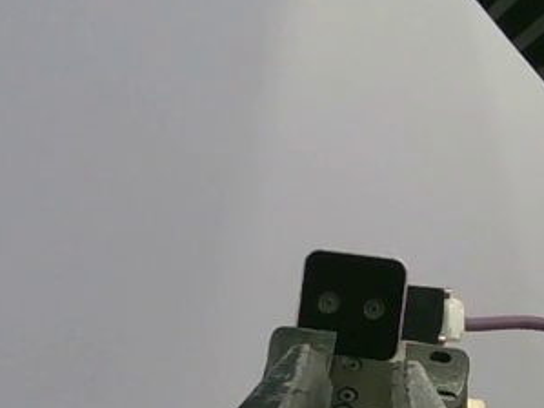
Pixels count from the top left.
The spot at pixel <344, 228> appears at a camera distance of 0.833 metres.
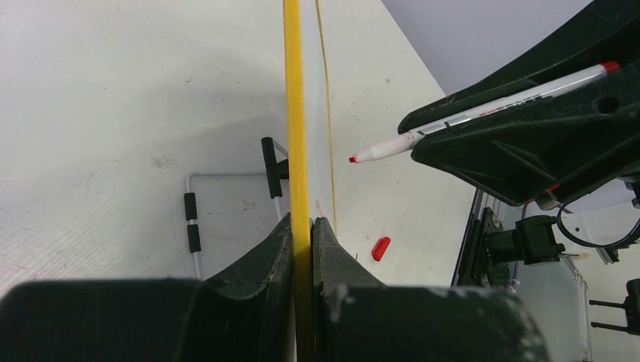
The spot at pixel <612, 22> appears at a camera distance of 0.147 metres.
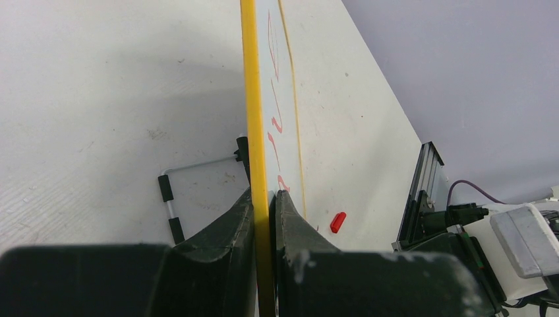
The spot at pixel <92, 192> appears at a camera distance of 0.248 metres.
